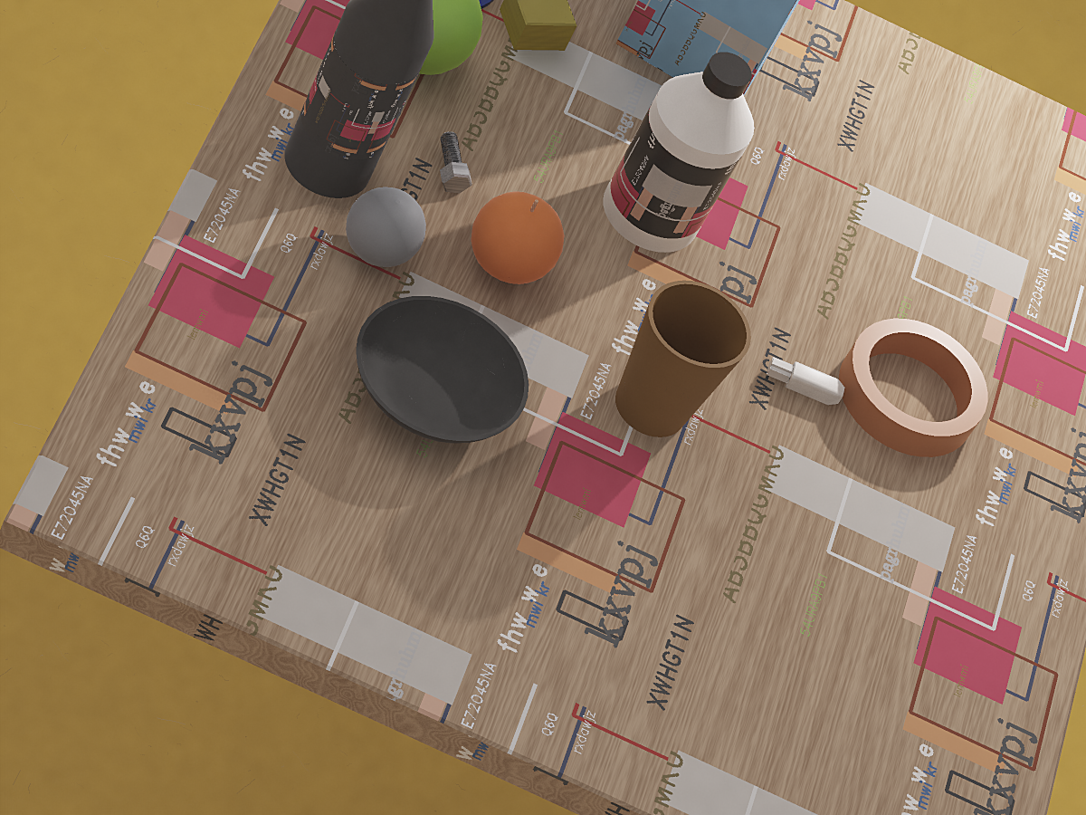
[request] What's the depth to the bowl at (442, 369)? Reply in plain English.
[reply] It's about 2.33 m away.
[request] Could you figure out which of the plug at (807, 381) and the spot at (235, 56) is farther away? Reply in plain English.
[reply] It's the spot at (235, 56).
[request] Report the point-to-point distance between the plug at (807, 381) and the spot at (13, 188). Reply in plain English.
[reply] Just about 1.04 m.
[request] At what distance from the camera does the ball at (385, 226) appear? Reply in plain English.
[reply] Close to 2.33 m.
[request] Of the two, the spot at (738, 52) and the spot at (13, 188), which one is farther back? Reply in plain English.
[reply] Probably the spot at (13, 188).
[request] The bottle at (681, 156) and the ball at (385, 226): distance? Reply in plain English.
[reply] About 0.21 m.
